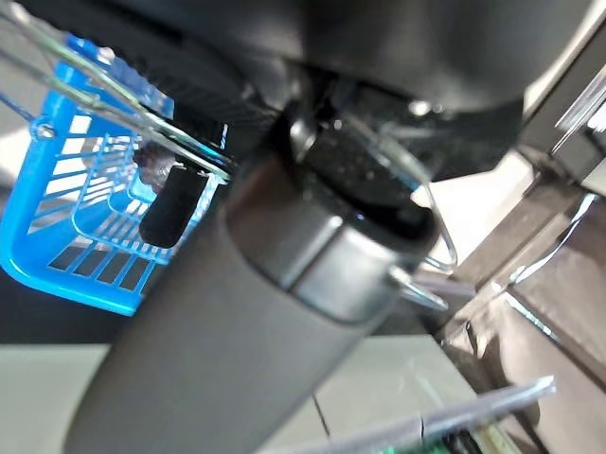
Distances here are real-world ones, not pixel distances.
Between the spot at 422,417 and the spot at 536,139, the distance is 0.857 m.
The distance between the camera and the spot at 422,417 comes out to 0.582 m.
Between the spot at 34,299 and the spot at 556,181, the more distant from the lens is the spot at 556,181.
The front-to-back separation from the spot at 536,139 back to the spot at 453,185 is 0.165 m.
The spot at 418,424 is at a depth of 0.570 m.
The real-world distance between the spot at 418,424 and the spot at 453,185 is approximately 0.786 m.
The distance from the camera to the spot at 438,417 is 0.599 m.
